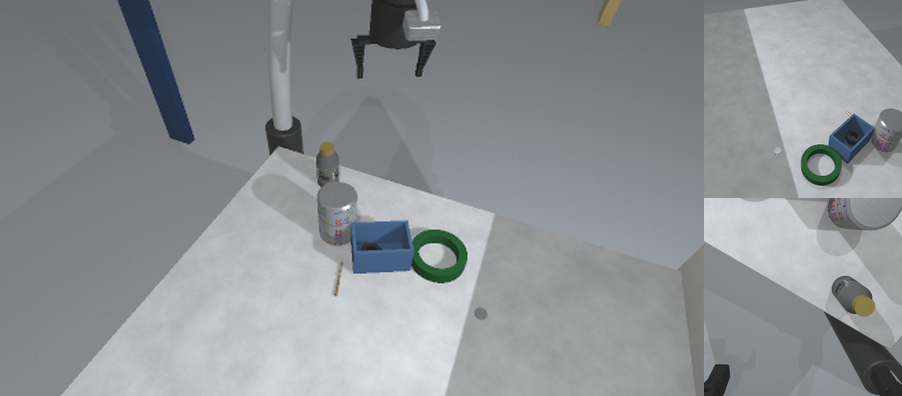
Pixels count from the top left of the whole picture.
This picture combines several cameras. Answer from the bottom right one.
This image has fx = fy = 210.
Give the 3D distance separating the bottle at (853,296) and the spot at pixel (841,284). I need it in cm. Answer: 5.0
camera distance: the bottle at (853,296) less than the can at (868,200)? Return a boolean. Answer: False
I'd like the distance from the camera to the spot at pixel (740,273). I need it in cm. Answer: 112.9
how far away is the spot at pixel (776,379) from the camera in this shot
I need it in cm. Answer: 137.6
From where the camera sits, does the spot at pixel (728,213) lie nearer than the spot at pixel (790,357)? Return a boolean. Answer: True
Does the spot at pixel (749,281) appear closer to the camera than the spot at pixel (841,284) in this picture? Return a boolean. Answer: False
What's the spatial distance between the spot at pixel (740,273) and the can at (868,200), in cm? Answer: 95.8
How far from the camera would you say the spot at pixel (798,354) is, in cm? Answer: 133.6
